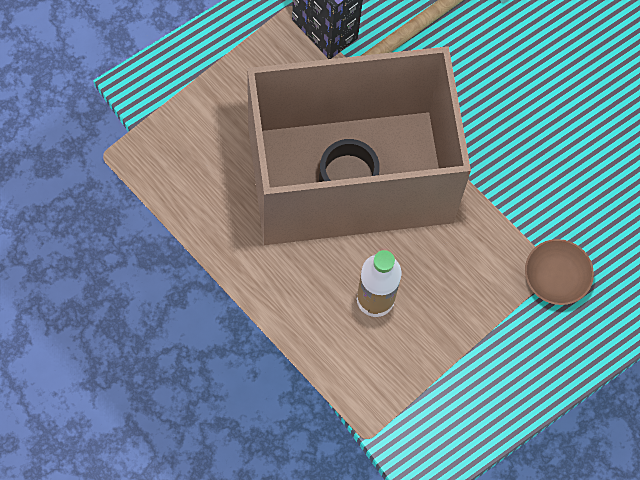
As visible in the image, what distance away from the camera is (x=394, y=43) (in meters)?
2.623

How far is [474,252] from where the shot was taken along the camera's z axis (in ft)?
8.310

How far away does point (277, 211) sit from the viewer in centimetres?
239.0

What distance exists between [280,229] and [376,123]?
0.262 meters

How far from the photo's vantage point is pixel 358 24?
259.8 centimetres

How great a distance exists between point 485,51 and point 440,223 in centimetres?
31.4

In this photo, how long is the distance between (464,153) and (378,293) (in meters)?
0.240

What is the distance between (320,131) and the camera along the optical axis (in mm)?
2589

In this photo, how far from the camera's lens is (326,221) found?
2460mm

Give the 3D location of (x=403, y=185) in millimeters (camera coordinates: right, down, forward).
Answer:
(121, -79, 2359)

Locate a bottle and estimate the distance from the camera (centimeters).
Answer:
[378,284], 236.1 centimeters

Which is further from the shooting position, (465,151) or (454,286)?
(454,286)

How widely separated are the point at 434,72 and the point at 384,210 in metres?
0.224

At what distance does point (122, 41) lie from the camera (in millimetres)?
3483

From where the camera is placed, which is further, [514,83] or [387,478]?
[514,83]

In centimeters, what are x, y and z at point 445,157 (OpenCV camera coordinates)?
(19.3, -12.7, 249.6)

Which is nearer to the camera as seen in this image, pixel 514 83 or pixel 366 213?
pixel 366 213

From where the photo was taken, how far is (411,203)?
2.436 metres
